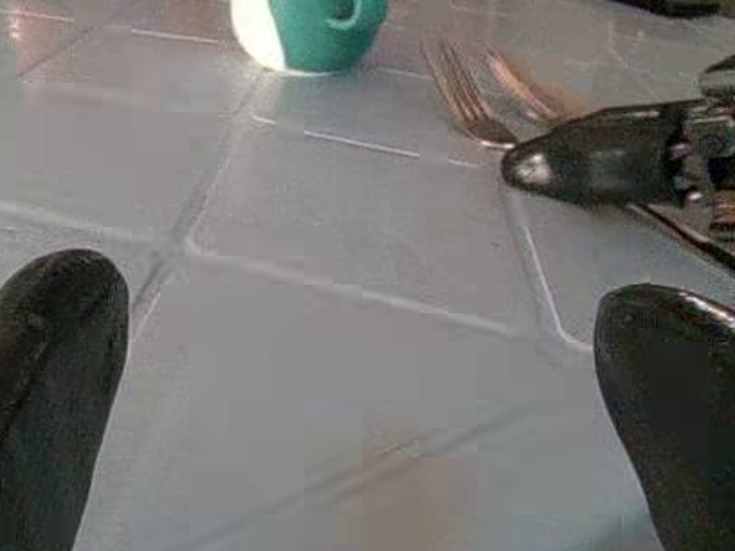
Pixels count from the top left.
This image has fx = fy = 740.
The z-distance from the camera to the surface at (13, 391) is 6.5 centimeters.
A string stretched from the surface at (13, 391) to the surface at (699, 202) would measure 22.9 centimeters.
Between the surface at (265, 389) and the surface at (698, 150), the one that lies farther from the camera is the surface at (698, 150).
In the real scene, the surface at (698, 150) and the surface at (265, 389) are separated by 15.5 centimeters, point to point.
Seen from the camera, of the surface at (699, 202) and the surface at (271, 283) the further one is the surface at (699, 202).
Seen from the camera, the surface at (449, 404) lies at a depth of 17.3 centimeters.
